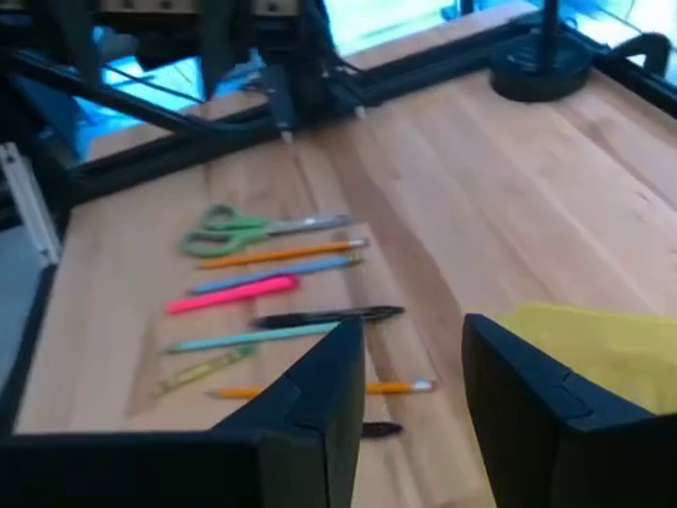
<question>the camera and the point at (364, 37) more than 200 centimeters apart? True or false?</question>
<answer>False</answer>
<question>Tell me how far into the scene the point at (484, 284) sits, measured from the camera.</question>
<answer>About 39.6 centimeters.</answer>
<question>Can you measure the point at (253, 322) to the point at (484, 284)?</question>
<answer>Just about 21.3 centimeters.</answer>
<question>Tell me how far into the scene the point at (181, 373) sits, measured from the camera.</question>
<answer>Somewhere near 41.0 centimeters.</answer>
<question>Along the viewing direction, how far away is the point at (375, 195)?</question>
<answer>It's 50.9 centimeters away.</answer>
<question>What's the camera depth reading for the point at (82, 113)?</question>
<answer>Close to 66.6 centimeters.</answer>
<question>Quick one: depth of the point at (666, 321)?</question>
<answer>Roughly 29.2 centimeters from the viewpoint.</answer>
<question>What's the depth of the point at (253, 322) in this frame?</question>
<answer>It's roughly 42.9 centimeters from the lens.</answer>
